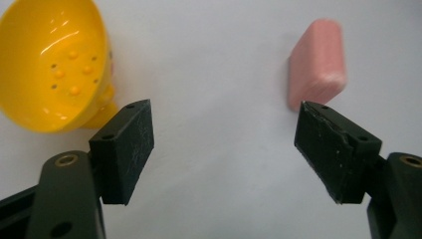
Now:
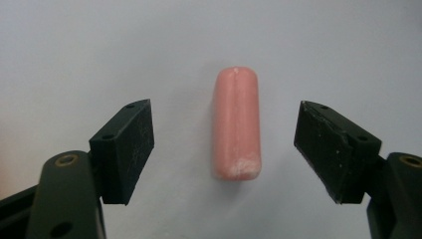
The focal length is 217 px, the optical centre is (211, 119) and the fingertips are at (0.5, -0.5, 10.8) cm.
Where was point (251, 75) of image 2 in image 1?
[336, 24]
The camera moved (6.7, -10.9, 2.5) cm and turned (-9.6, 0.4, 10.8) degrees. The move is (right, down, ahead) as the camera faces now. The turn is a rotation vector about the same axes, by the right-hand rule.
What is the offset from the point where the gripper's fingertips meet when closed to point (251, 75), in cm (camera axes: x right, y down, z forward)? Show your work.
Match in image 1: (336, 24)
Lens distortion: small
Corrected for the turn = (336, 24) rotated by (9.6, -0.4, -10.8) degrees = (321, -48)
Disparity in y = -48 - 75 = -123 px
Pixels from centre = -48 - 119 = -167 px
Depth = (focal length * move down - pixels from centre * move ahead) / disparity = (217 * (-10.9) - (-167) * 2.5) / (-123) = (-2365.3 - (-417.5)) / (-123) = -1947.8 / (-123) = 15.8 cm
Right of the camera = (x - centre x) * depth / focal length = (251 - 211) * 15.8 / 217 = 2.9 cm
Down from the camera = (y - centre y) * depth / focal length = (75 - 119) * 15.8 / 217 = -3.2 cm
From the fingertips = (right, down, depth) - fingertips = (2.9, -3.2, 15.8) - (0.5, -0.5, 10.8) = (2.4, -2.7, 5.0) cm
Between the fingers? no
